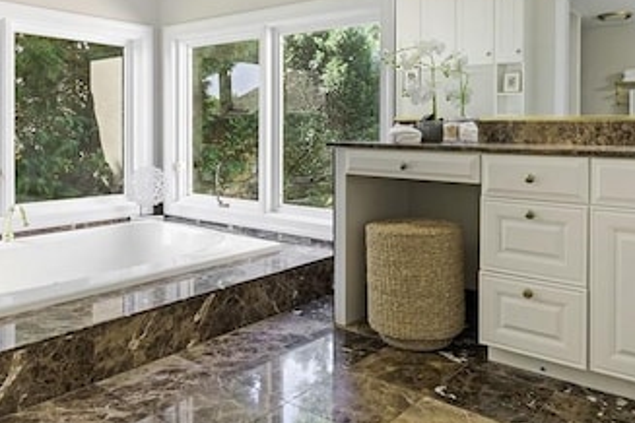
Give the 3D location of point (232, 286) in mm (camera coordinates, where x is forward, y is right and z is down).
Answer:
(2504, -366, 307)

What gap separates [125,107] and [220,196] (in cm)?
97

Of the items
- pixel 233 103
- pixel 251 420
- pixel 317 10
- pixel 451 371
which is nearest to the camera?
pixel 251 420

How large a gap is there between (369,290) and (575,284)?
835 mm

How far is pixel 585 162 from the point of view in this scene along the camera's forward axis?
1.89 m

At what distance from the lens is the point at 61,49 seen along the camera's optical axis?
3590mm

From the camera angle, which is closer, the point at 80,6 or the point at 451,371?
the point at 451,371

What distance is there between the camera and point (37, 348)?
1.89 m

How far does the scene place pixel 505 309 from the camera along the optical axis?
2.16 meters

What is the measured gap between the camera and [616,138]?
2.28 metres

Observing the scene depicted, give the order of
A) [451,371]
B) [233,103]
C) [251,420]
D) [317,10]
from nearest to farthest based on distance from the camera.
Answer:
[251,420] → [451,371] → [317,10] → [233,103]

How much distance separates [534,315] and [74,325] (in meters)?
1.62

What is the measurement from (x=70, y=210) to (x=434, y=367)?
2.57 metres

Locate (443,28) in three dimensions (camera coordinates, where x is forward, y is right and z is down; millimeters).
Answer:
(2668, 620, -905)

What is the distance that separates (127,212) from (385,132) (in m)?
1.97

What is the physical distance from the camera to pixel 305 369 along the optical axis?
7.19 ft

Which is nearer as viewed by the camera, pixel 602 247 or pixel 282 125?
pixel 602 247

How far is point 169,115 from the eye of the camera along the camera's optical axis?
13.4 ft

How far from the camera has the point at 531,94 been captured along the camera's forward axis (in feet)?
8.13

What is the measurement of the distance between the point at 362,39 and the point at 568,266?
1745 millimetres

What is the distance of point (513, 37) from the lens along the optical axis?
2.48m

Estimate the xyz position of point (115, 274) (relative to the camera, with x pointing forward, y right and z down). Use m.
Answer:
(2.46, -0.85, 0.25)

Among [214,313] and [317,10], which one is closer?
[214,313]
